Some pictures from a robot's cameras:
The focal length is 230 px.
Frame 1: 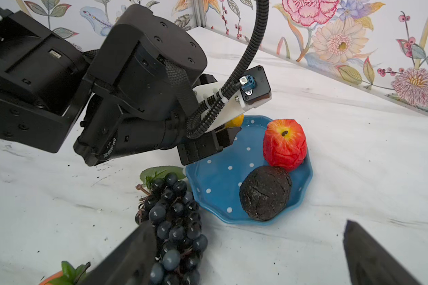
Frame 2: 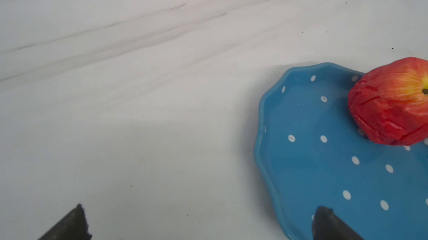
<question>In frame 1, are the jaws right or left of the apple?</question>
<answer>left</answer>
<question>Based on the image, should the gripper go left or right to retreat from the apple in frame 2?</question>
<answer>left</answer>
